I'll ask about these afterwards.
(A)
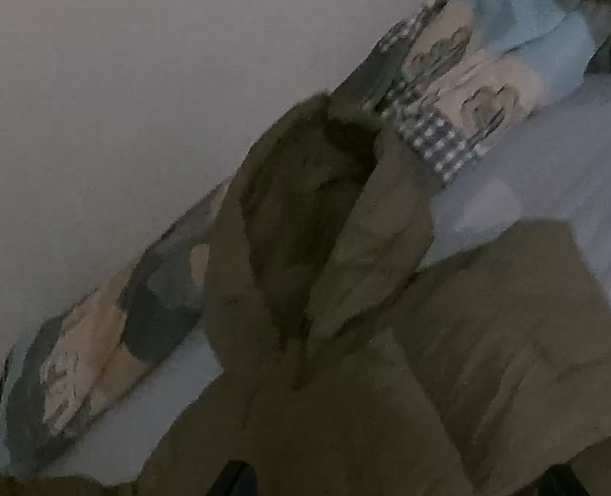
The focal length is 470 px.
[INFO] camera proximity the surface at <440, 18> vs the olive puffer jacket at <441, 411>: The olive puffer jacket at <441, 411>.
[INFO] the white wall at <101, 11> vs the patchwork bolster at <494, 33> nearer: The patchwork bolster.
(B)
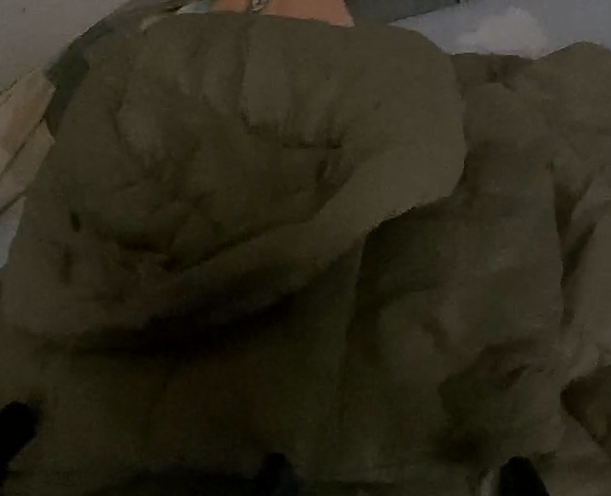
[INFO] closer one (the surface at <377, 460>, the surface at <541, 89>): The surface at <377, 460>.
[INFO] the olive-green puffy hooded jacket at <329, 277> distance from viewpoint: 167 millimetres.
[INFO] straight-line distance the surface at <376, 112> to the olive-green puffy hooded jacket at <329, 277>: 70 millimetres.
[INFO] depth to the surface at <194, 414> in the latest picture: 160 millimetres.
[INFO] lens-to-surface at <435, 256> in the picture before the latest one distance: 504 millimetres.
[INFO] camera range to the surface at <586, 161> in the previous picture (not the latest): 454 millimetres.
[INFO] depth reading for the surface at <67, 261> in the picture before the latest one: 1210 millimetres.
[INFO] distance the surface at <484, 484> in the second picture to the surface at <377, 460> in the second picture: 37 millimetres.
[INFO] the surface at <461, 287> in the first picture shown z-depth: 333 millimetres.
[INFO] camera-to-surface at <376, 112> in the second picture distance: 183 millimetres.
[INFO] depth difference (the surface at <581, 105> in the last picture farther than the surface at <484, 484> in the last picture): 70 millimetres.
